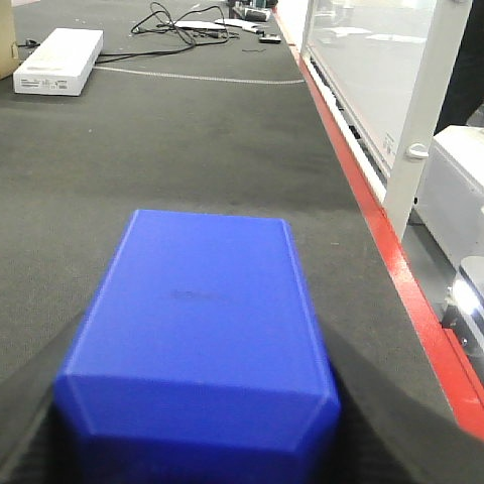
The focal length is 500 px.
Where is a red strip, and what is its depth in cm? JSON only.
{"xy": [382, 232], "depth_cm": 65.8}
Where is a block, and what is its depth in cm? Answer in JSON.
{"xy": [202, 323], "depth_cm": 9.2}
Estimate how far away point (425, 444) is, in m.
0.071
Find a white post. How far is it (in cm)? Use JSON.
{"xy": [424, 111], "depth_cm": 64.8}
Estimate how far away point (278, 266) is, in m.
0.108
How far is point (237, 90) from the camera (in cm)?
125.2
